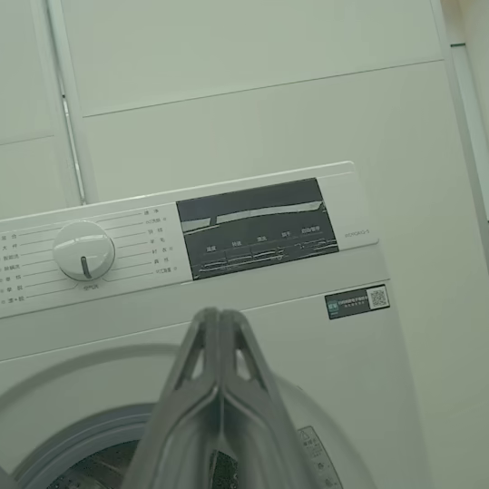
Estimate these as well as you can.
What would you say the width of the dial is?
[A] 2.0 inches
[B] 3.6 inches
[A] 2.0 inches
